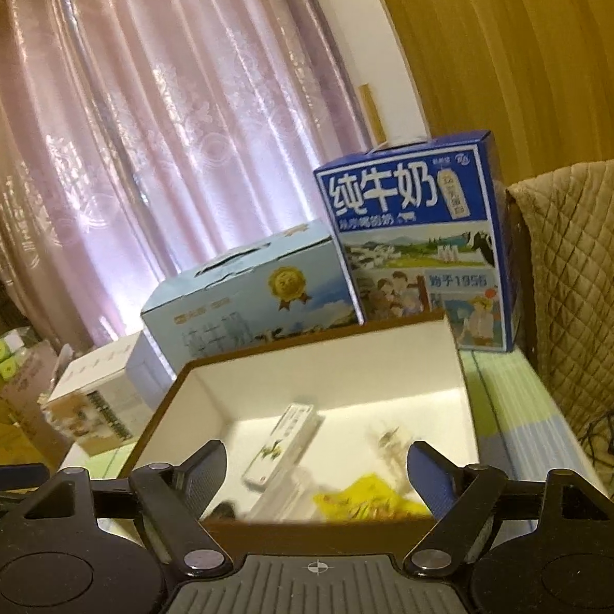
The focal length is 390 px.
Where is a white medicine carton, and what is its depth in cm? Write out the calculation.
Location: (281, 445)
Endpoints: (268, 437), (298, 457)
Apparent span = √((298 - 268)² + (457 - 437)²) = 36 px
Actual span ≈ 4.4 cm
Distance from the camera = focal length × actual span / apparent span = 390 × 4.4 / 36 = 47.7 cm
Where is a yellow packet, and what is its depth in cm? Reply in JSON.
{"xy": [365, 502], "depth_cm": 37.0}
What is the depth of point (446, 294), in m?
0.479
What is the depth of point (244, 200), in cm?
134.9
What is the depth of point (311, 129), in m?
1.151
